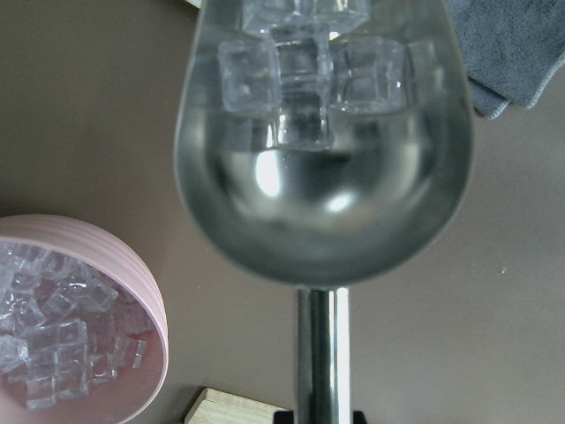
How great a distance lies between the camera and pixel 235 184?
118 mm

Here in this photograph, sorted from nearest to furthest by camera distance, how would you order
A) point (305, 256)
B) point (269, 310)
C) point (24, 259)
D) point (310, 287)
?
point (310, 287), point (305, 256), point (24, 259), point (269, 310)

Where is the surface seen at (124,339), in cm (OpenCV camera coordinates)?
(-14.2, 11.6, 36.6)

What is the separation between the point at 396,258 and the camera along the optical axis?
14.4 cm

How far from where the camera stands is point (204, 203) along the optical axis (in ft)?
0.402

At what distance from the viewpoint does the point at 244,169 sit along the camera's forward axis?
11.6 cm

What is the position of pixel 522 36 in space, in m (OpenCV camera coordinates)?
(0.178, -0.130, 0.303)

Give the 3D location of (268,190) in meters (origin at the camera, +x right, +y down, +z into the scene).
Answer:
(-0.004, -0.006, 0.113)

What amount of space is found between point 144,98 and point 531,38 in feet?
0.967

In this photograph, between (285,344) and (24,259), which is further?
(285,344)

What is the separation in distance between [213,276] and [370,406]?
10.62 inches

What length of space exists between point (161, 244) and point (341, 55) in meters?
0.293

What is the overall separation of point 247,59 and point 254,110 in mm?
13

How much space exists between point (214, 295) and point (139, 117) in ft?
0.602

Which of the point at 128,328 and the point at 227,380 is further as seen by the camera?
the point at 227,380

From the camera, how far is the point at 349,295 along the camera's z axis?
0.413 metres

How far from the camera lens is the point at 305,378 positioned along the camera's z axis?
0.304 ft

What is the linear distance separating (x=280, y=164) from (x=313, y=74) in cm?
2.5

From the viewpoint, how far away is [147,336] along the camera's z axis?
0.367 metres

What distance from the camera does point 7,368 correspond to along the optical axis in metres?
0.341

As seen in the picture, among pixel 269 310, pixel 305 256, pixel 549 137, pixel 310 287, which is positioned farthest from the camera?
pixel 269 310

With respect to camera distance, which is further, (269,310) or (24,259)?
(269,310)

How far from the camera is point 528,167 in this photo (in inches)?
14.37
